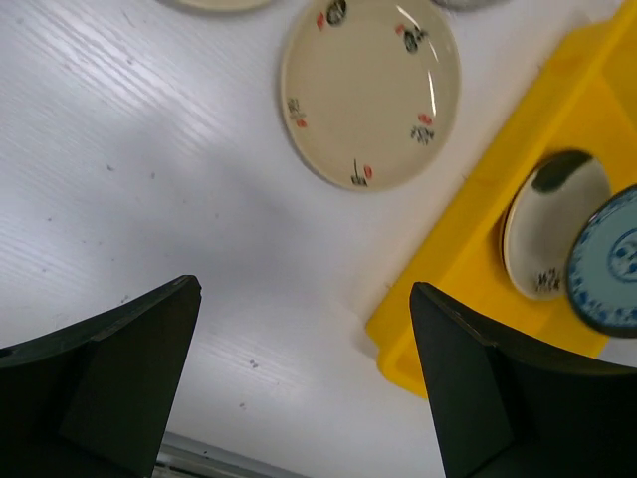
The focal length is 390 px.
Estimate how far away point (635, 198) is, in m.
0.32
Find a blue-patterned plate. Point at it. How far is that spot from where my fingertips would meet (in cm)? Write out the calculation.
Where the fingertips would meet: pixel (302, 286), depth ≈ 14.9 cm
Blue-patterned plate: pixel (602, 261), depth ≈ 34.6 cm
Ahead = object depth − fingertip depth = 34.6 − 14.9 = 19.7 cm
Right of the fingertips ≈ 26.0 cm
Down from the fingertips ≈ 0.0 cm
Total distance = √(ahead² + right² + down²) = √(19.7² + 26.0² + 0.0²) = 32.6 cm
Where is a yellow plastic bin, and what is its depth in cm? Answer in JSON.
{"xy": [584, 121], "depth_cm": 39.4}
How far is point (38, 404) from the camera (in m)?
0.07
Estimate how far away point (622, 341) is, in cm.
53.7
